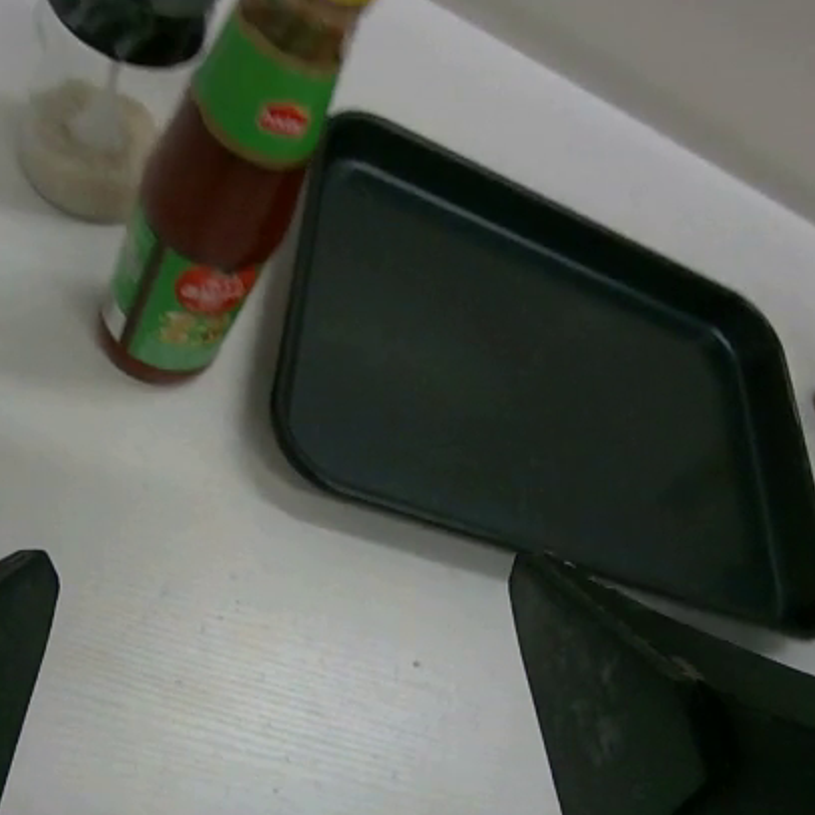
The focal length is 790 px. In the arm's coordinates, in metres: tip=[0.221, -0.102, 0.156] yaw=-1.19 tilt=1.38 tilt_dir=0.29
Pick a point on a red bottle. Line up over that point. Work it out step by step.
Red bottle: at (227, 165)
Spot straight below the gripper: (105, 713)
Gap right in the picture ≈ -0.006 m (measured parallel to the ground, though from here the point appears right of the landing spot)
Gap up in the picture ≈ 0.137 m
Picture right, in the arm's axes = (cos(yaw), sin(yaw)) = (cos(-1.19), sin(-1.19)) = (0.372, -0.928)
Picture up, in the arm's axes = (-sin(yaw), cos(yaw)) = (0.928, 0.372)
Move = gap right × picture right + gap up × picture up = -0.006 × (0.372, -0.928) + 0.137 × (0.928, 0.372) = (0.125, 0.057) m
New position = tip + move = (0.221, -0.102) + (0.125, 0.057) = (0.346, -0.045) m
Length of the move = √(0.125² + 0.057²) = 0.137 m
Lined up already (within 0.02 m)? 0.137 ≥ 0.02, so no
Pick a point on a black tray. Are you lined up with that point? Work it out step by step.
Black tray: at (508, 376)
Spot straight below the gripper: (105, 713)
Gap right in the picture ≈ 0.195 m
Gap up in the picture ≈ 0.193 m
Picture right, in the arm's axes = (cos(yaw), sin(yaw)) = (cos(-1.19), sin(-1.19)) = (0.372, -0.928)
Picture up, in the arm's axes = (-sin(yaw), cos(yaw)) = (0.928, 0.372)
Move = gap right × picture right + gap up × picture up = 0.195 × (0.372, -0.928) + 0.193 × (0.928, 0.372) = (0.252, -0.109) m
New position = tip + move = (0.221, -0.102) + (0.252, -0.109) = (0.473, -0.211) m
Length of the move = √(0.252² + (-0.109)²) = 0.275 m
Lined up (within 0.02 m)? 0.275 ≥ 0.02, so no
